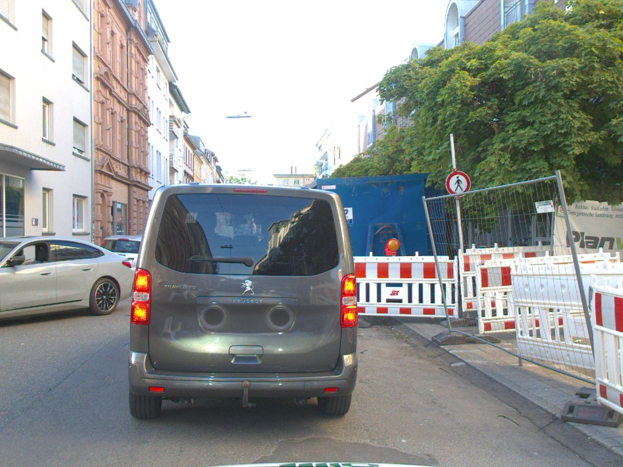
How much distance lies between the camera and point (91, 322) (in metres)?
10.6

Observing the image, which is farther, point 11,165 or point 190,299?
point 11,165

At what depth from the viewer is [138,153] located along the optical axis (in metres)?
35.6

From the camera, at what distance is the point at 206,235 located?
4.80 meters

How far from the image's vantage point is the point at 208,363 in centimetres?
467

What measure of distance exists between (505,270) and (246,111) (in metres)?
24.7

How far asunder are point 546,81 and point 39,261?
863cm

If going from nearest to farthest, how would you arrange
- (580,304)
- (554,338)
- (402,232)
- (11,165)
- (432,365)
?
(580,304) → (554,338) → (432,365) → (402,232) → (11,165)

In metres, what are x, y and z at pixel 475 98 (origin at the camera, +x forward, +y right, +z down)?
(12.36, 3.20, -2.52)

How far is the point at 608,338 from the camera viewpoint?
16.6 ft

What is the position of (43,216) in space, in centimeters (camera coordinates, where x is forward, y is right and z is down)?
(1999, -862, -52)

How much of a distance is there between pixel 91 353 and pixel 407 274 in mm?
5333

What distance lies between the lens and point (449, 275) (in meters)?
10.5

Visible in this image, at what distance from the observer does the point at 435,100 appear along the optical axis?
36.8 feet

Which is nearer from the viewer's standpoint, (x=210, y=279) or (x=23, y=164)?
(x=210, y=279)

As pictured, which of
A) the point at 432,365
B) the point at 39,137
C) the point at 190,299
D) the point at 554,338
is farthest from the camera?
the point at 39,137

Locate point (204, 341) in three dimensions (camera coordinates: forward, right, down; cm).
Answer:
(470, -81, 77)

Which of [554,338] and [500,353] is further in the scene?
[500,353]

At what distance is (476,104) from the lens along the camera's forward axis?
12.0 meters

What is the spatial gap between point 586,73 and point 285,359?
23.7 feet

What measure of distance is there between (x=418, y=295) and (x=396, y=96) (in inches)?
152

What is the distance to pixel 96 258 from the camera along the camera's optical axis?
11.8 m

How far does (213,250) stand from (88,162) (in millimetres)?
22515
